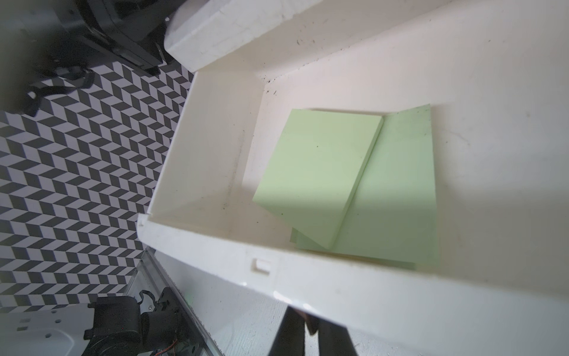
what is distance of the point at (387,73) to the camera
Roughly 123 millimeters from the viewpoint.
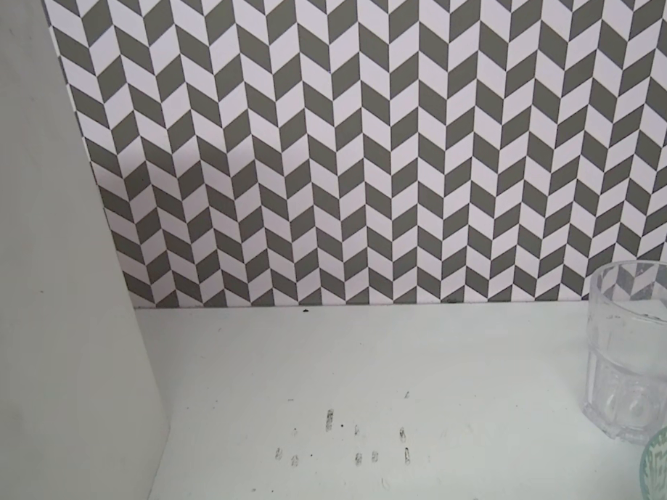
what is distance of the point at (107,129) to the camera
Roughly 458 millimeters from the viewpoint.
